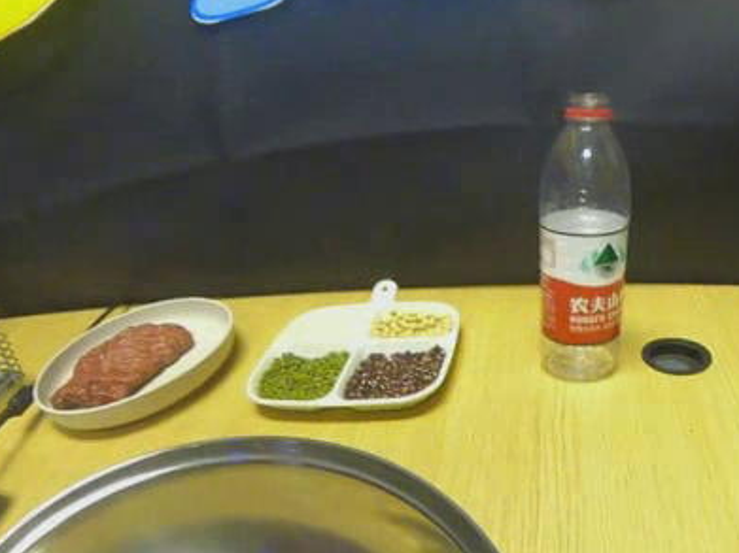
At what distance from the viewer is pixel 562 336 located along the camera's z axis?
1.358 ft

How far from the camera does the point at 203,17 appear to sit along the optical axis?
0.577m

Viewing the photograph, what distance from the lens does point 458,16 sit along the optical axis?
510mm

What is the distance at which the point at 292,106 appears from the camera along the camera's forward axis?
0.587m

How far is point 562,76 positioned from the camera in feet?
1.643

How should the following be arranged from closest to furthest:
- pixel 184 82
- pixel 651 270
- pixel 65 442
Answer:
1. pixel 65 442
2. pixel 651 270
3. pixel 184 82

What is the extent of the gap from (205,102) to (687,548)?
2.027 feet

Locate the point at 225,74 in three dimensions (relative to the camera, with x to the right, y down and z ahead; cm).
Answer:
(-16.0, -23.9, 59.3)

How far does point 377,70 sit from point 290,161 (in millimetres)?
132

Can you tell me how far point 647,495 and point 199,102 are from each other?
0.586 m

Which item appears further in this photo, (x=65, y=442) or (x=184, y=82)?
(x=184, y=82)

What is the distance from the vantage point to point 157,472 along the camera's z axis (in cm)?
28.9

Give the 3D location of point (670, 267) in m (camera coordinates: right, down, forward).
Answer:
(0.282, -0.019, 0.529)

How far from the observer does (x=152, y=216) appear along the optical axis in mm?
680

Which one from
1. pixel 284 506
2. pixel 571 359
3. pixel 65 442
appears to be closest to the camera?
pixel 284 506

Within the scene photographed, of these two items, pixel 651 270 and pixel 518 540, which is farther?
pixel 651 270

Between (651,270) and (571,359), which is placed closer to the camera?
(571,359)

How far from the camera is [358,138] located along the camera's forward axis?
1.904ft

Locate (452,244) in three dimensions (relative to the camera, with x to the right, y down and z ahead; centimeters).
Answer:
(8.0, -3.6, 59.1)

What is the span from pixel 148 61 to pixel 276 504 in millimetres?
560

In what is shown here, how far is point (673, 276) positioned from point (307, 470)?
42.8 cm

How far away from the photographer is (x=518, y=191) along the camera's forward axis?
552 mm

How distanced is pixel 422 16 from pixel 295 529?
1.592 feet
